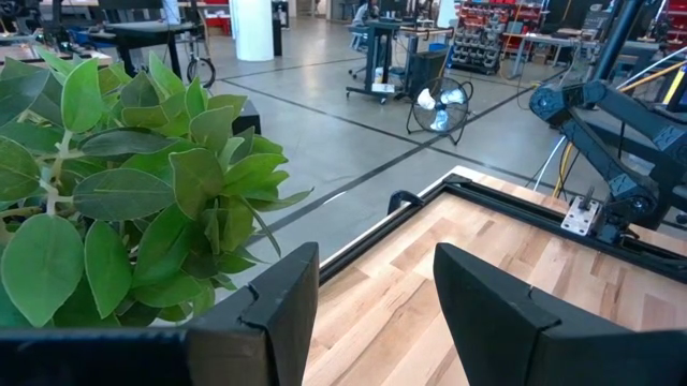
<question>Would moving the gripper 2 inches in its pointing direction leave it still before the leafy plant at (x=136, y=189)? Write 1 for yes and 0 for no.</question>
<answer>0</answer>
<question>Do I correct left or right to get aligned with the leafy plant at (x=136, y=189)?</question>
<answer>The answer is left.</answer>
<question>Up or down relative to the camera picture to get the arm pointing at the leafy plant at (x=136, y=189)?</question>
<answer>Shift up, then it points at the leafy plant at (x=136, y=189).</answer>
